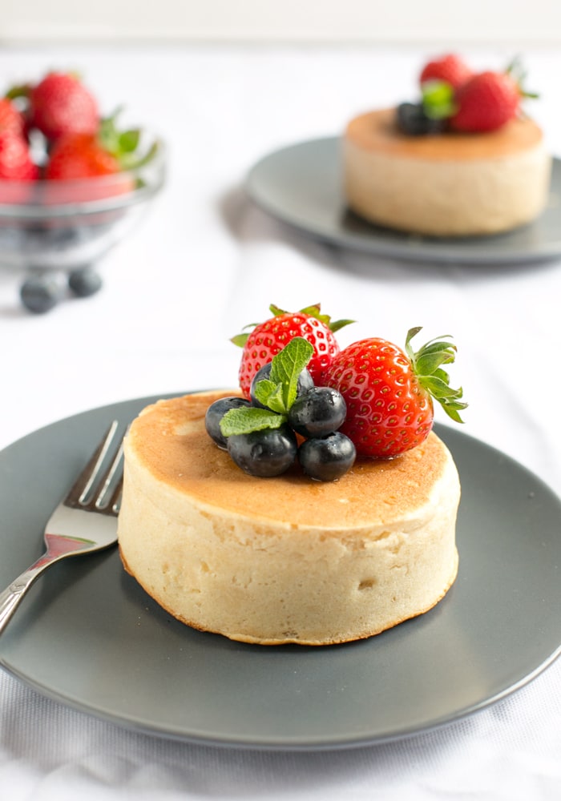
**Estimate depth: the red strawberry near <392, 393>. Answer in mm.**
About 427 millimeters

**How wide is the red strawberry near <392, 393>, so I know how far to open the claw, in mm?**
About 33 millimeters

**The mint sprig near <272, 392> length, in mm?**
About 34 millimeters

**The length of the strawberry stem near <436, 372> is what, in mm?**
About 30 millimeters

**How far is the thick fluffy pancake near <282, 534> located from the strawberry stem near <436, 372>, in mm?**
About 66 millimeters

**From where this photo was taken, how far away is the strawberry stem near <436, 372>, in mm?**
About 431 millimeters

